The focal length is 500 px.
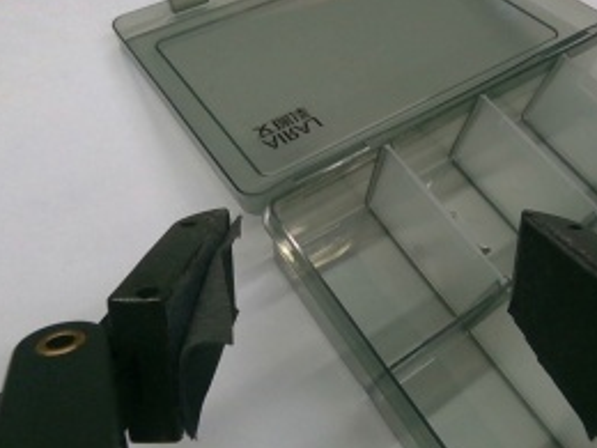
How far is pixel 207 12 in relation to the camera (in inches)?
10.03

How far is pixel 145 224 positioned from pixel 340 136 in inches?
3.40

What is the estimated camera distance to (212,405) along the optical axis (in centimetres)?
17.1

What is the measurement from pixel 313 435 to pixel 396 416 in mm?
29

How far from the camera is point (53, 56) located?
0.796 feet

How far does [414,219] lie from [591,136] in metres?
0.097

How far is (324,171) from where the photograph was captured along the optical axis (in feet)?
0.578

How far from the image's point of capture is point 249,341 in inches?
7.18

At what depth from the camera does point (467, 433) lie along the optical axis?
0.169m

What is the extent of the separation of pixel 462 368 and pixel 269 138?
0.116 m

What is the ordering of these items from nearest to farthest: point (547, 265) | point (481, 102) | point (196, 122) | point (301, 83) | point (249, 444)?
1. point (547, 265)
2. point (249, 444)
3. point (481, 102)
4. point (196, 122)
5. point (301, 83)

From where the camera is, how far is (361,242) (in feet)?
0.667

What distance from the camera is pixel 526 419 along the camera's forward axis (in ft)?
0.565

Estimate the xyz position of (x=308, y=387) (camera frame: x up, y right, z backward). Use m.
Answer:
(-0.057, 0.004, -0.175)

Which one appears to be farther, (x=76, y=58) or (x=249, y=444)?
(x=76, y=58)

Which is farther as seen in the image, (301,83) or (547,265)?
(301,83)

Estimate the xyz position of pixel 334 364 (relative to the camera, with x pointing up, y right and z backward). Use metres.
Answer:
(-0.051, 0.013, -0.180)

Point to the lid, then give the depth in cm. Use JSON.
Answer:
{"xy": [288, 127], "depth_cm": 20.6}
